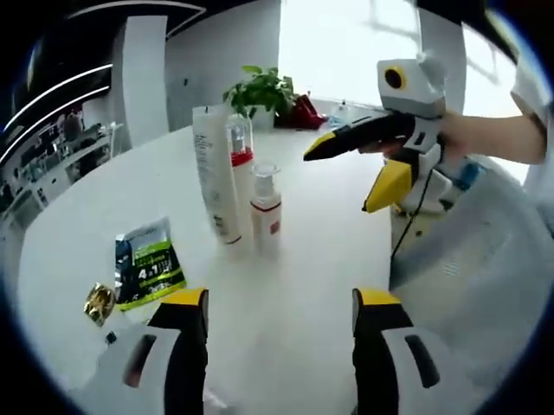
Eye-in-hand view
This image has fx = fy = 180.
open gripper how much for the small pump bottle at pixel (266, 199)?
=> 32 millimeters
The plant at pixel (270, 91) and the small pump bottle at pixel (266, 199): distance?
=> 774 millimeters
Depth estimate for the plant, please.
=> 742 millimeters
